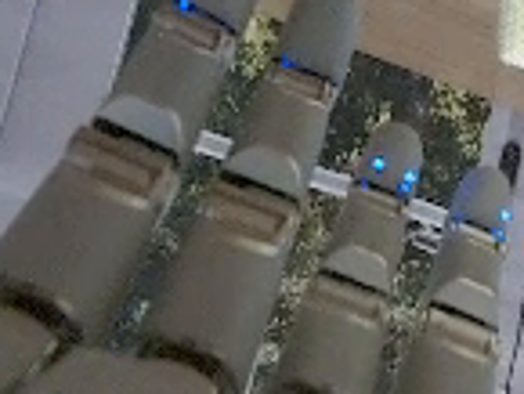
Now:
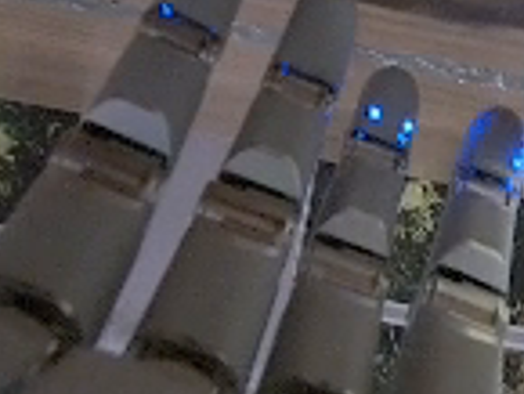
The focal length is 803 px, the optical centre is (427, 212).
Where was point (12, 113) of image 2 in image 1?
out of view
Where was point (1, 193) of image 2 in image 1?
out of view
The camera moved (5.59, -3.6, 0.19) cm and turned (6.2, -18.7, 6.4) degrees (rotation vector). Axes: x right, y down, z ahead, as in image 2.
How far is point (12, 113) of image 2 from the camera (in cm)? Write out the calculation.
Match in image 1: out of view, so can't triangulate
Depth ≈ 50.4 cm
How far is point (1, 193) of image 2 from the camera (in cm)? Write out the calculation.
Match in image 1: out of view, so can't triangulate
Depth ≈ 49.9 cm
